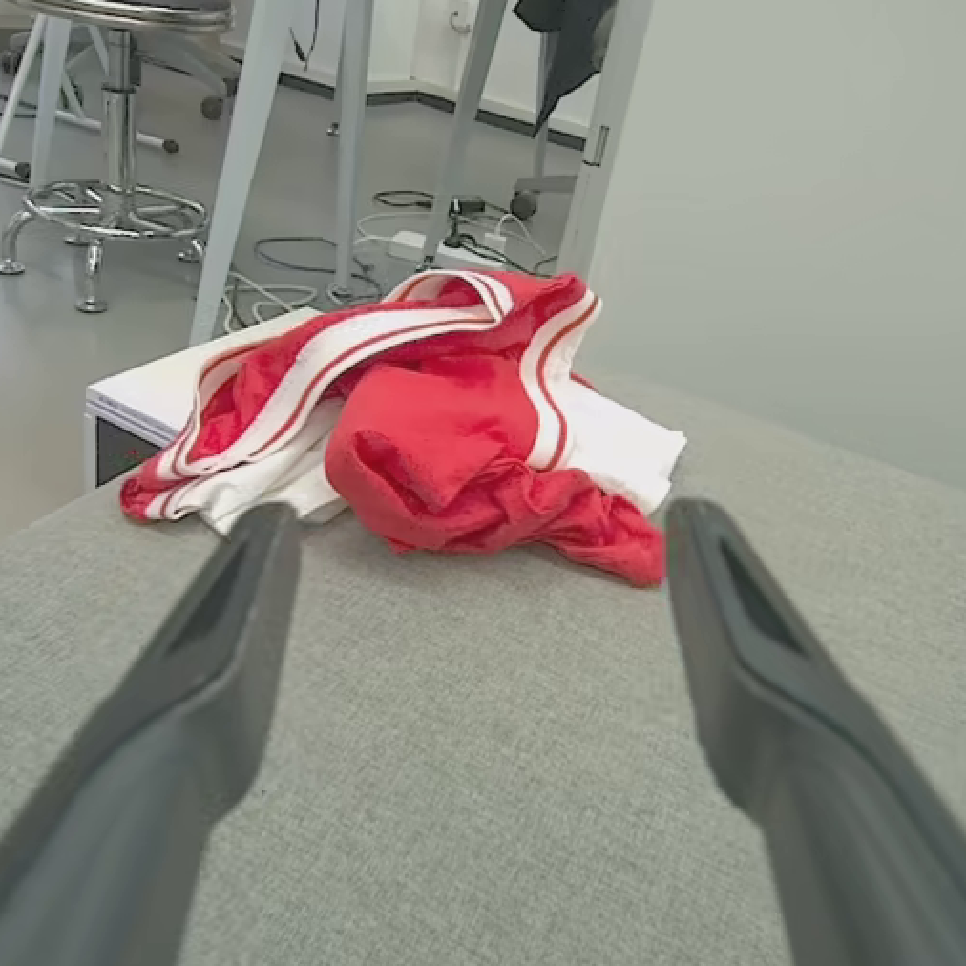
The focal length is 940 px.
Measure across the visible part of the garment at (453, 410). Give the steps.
Real span ≈ 22.8 cm
Edges: (200, 378), (683, 440)
Span in pixels = √((683 − 200)² + (440 − 378)²) = 487 px
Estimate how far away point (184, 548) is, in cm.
36.3
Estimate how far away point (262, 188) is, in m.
2.118
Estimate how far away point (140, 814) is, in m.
0.068
